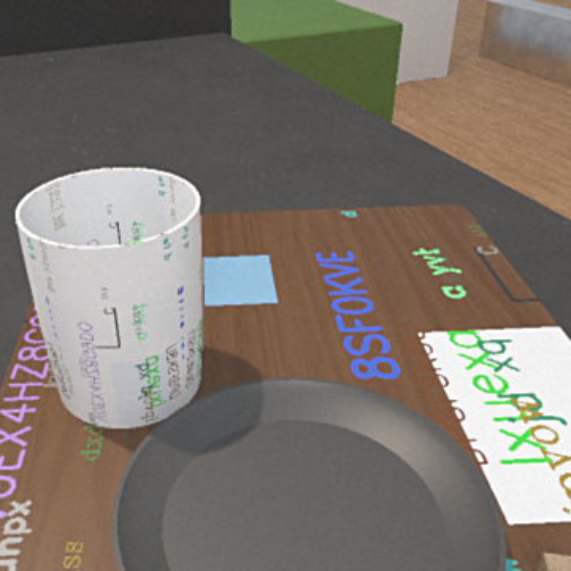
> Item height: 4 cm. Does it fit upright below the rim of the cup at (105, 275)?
Yes
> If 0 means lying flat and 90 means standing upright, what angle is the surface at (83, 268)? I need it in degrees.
90
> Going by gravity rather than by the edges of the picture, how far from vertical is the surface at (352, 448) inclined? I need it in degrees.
90
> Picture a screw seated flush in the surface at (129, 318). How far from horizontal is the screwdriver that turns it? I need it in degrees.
1
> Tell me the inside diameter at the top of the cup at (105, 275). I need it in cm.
8
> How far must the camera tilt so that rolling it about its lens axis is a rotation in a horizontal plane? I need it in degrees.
57
